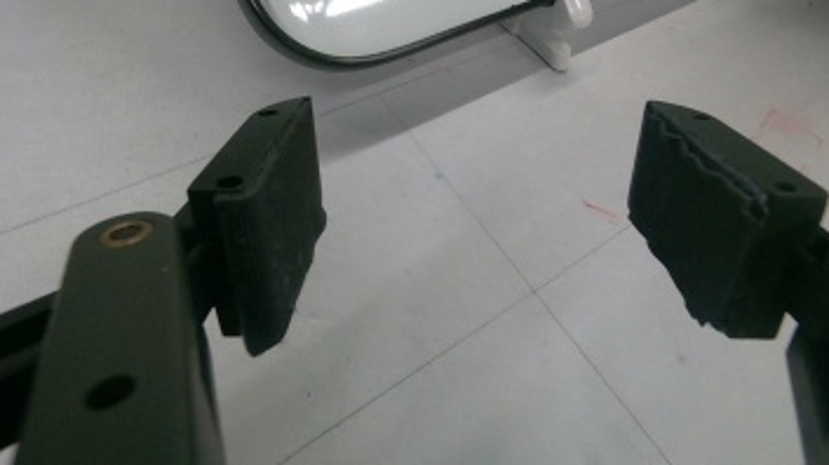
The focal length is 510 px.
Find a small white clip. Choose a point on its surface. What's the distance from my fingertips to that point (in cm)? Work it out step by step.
Where the fingertips would meet: pixel (468, 161), depth ≈ 10.8 cm
Small white clip: pixel (543, 24), depth ≈ 20.7 cm
Ahead = object depth - fingertip depth = 20.7 - 10.8 = 9.9 cm
Right of the fingertips ≈ 3.5 cm
Down from the fingertips ≈ -6.0 cm
Total distance = √(ahead² + right² + down²) = √(9.9² + 3.5² + (-6.0)²) = 12.1 cm
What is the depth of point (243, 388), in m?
0.127
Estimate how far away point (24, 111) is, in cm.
16.3
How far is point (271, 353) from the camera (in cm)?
13.3
